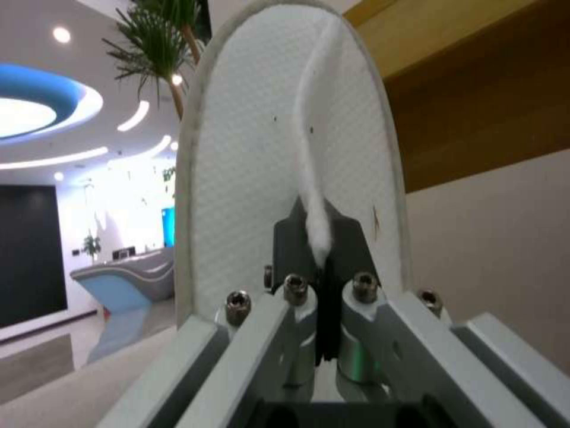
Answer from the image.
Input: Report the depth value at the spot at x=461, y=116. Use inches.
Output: 25.7 in.
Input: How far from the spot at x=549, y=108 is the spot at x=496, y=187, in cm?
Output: 36.8 cm.
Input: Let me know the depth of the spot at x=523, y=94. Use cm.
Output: 59.3 cm.
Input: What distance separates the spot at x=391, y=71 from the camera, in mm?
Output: 435 mm.
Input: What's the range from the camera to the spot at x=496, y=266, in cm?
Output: 91.6 cm.
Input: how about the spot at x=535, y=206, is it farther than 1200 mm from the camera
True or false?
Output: False.
